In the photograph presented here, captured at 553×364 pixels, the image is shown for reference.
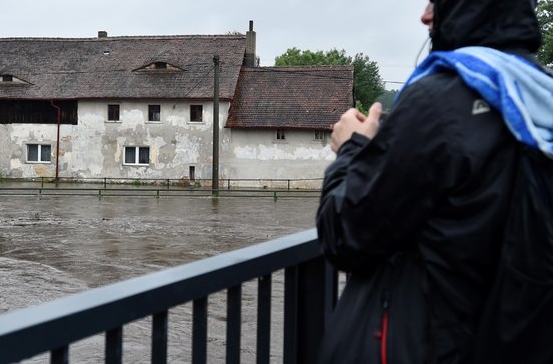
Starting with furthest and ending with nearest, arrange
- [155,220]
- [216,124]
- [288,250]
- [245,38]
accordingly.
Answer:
[245,38]
[216,124]
[155,220]
[288,250]

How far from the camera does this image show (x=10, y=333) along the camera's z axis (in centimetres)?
126

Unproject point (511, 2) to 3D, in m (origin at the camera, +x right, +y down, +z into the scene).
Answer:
(0.52, -0.40, 1.70)

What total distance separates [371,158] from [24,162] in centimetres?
4341

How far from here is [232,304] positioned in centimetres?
200

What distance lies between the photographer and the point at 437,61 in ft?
5.45

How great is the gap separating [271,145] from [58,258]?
24.9 metres

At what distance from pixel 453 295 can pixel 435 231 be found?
0.43ft

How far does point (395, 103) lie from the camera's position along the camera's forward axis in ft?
5.52

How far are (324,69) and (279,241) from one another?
4163 cm

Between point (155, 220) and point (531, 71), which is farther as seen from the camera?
point (155, 220)

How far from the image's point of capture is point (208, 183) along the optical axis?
133 ft

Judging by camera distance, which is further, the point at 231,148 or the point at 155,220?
the point at 231,148

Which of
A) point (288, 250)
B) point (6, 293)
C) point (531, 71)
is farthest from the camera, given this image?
point (6, 293)

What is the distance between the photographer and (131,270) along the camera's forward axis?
14447 millimetres

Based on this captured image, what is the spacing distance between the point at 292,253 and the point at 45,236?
18.6m

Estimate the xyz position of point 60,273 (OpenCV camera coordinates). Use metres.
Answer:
(-3.97, 1.67, 14.20)

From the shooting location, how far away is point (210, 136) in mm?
40541

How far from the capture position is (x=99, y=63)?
44.9m

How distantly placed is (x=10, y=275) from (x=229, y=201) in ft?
60.8

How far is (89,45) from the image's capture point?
1834 inches

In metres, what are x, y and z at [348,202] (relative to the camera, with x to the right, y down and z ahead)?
(0.15, 0.04, 1.62)
